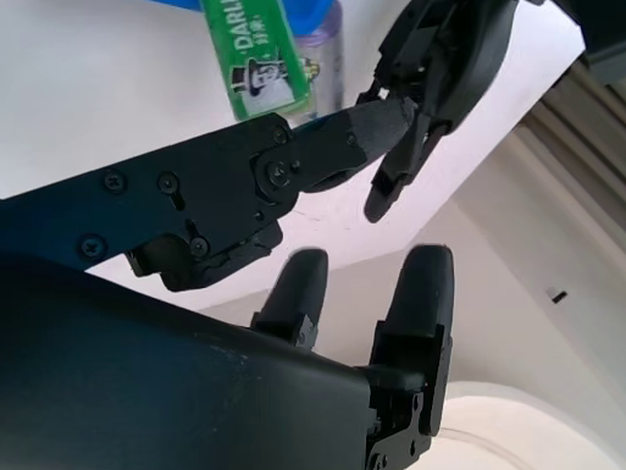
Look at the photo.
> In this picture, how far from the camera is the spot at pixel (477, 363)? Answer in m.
Estimated at 0.819 m.
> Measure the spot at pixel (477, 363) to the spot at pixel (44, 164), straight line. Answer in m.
Looks like 0.727 m.
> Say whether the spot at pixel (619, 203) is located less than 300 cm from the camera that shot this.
yes
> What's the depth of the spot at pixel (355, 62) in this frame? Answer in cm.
I'd estimate 40.6 cm.
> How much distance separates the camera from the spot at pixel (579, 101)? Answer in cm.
188.6 cm or so.
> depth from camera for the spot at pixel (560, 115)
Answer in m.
The depth is 1.920 m.
